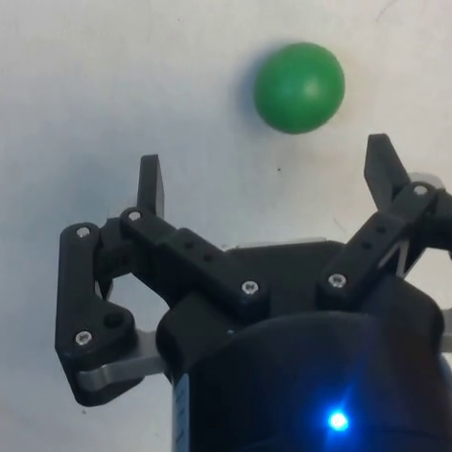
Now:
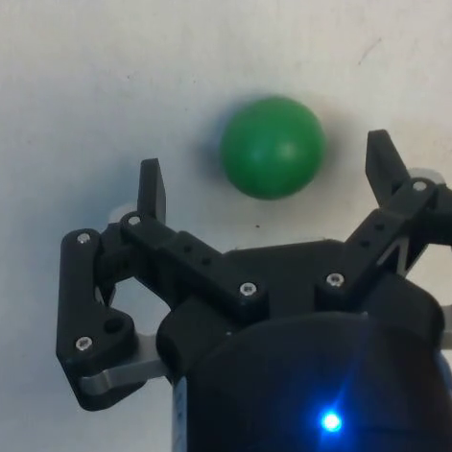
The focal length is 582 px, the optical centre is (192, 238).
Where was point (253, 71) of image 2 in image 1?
[286, 20]
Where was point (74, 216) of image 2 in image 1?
[117, 146]
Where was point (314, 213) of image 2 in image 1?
[328, 157]
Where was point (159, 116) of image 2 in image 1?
[201, 56]
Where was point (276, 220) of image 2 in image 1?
[294, 162]
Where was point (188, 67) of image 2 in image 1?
[230, 13]
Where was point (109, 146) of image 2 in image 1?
[155, 82]
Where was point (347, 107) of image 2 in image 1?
[364, 58]
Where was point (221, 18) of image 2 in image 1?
out of view
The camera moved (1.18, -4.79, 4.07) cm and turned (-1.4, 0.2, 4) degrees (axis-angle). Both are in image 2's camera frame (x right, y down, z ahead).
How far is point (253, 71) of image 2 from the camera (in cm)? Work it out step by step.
Match in image 1: (286, 20)
Lens distortion: small
With the camera's turn undone = (286, 20) rotated by (1.4, -0.2, -4) degrees = (269, -2)
Disparity in y = -2 − 71 = -73 px
Pixels from centre = -2 − 238 = -240 px
Depth = (focal length × move down − pixels from centre × move ahead) / disparity = (582 × (-4.79) − (-240) × 4.07) / (-73) = (-2787.78 − (-976.8)) / (-73) = -1810.98 / (-73) = 24.8 cm
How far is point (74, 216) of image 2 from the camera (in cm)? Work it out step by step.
Match in image 1: (117, 146)
Lens distortion: small
With the camera's turn undone = (117, 146) rotated by (1.4, -0.2, -4) degrees = (108, 137)
Disparity in y = 137 − 216 = -79 px
Pixels from centre = 137 − 238 = -101 px
Depth = (focal length × move down − pixels from centre × move ahead) / disparity = (582 × (-4.79) − (-101) × 4.07) / (-79) = (-2787.78 − (-411.07)) / (-79) = -2376.71 / (-79) = 30.1 cm
